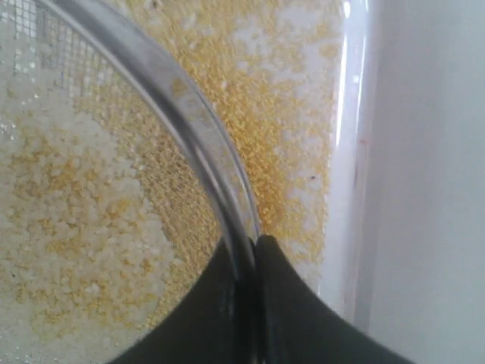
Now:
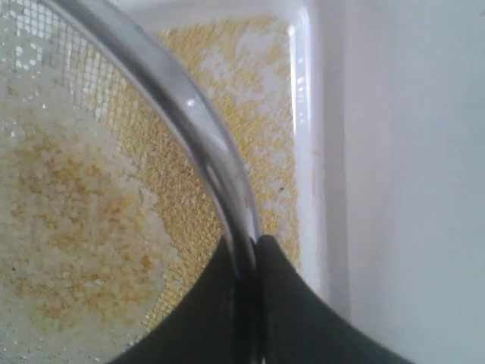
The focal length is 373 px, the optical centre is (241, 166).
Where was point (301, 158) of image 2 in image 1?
[345, 146]
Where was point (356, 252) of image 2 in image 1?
[388, 249]
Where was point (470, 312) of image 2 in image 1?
out of view
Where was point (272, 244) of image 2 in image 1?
on the gripper
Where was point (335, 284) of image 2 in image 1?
[360, 282]
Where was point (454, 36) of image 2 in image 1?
out of view
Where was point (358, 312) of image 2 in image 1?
[381, 311]
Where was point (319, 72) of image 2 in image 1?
[375, 57]
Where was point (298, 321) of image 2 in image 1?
on the gripper
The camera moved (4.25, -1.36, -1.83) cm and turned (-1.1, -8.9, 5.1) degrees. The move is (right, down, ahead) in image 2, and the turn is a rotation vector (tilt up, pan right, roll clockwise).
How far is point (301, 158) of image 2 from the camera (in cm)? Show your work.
Same point in image 1: (345, 146)
Lens distortion: small
Corrected for the turn = (345, 146) rotated by (1.1, 8.9, -5.1) degrees = (408, 125)
Disparity in x = 408 - 301 = 107 px
Pixels from centre = 408 - 241 = 167 px
Depth = (focal length × move right - pixels from centre × move ahead) / disparity = (373 × 4.25 - 167 × (-1.83)) / 107 = (1585.25 - (-305.61)) / 107 = 1890.86 / 107 = 17.7 cm
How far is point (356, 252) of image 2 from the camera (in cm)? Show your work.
Same point in image 1: (388, 249)
Lens distortion: small
Corrected for the turn = (388, 249) rotated by (1.1, 8.9, -5.1) degrees = (466, 231)
Disparity in x = 466 - 356 = 110 px
Pixels from centre = 466 - 241 = 225 px
Depth = (focal length × move right - pixels from centre × move ahead) / disparity = (373 × 4.25 - 225 × (-1.83)) / 110 = (1585.25 - (-411.75)) / 110 = 1997 / 110 = 18.2 cm
